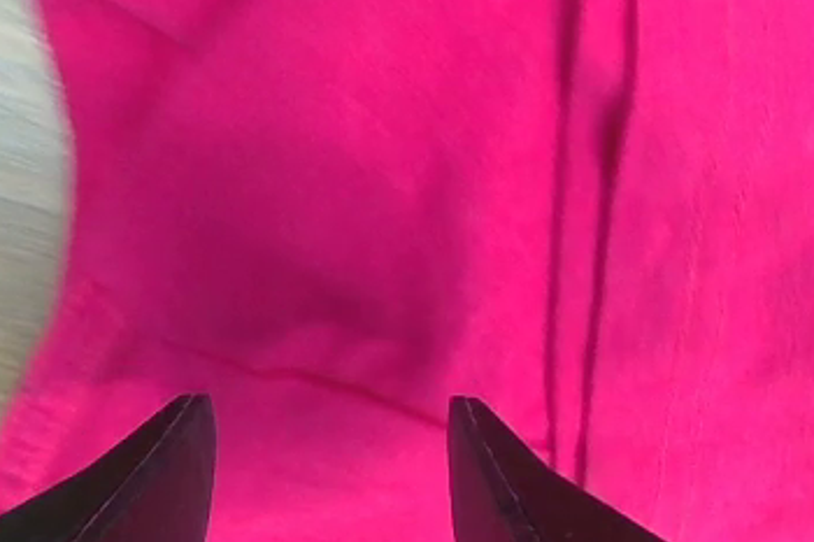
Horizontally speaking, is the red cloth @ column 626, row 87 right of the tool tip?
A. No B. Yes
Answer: B
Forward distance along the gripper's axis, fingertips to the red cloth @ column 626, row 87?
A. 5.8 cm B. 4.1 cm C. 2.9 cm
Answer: B
